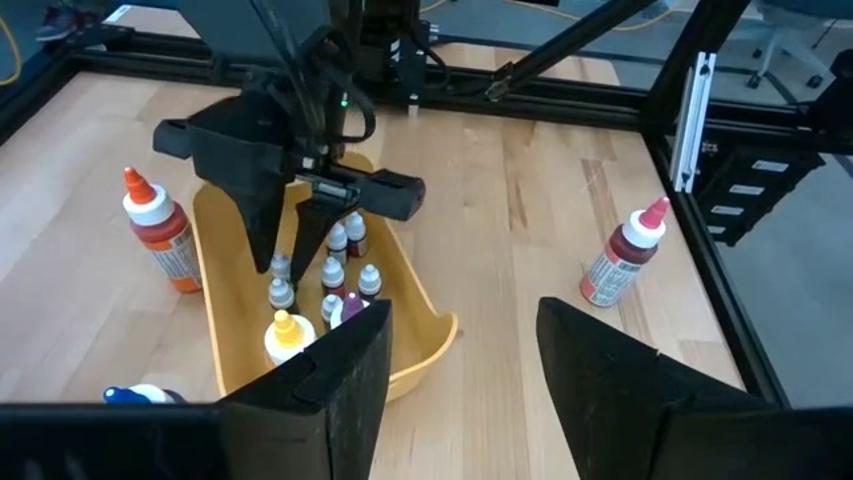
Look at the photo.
Q: How wide is the bottle at pixel (632, 244), so I know how far to open the claw?
A: 3.3cm
B: 5.4cm
A: A
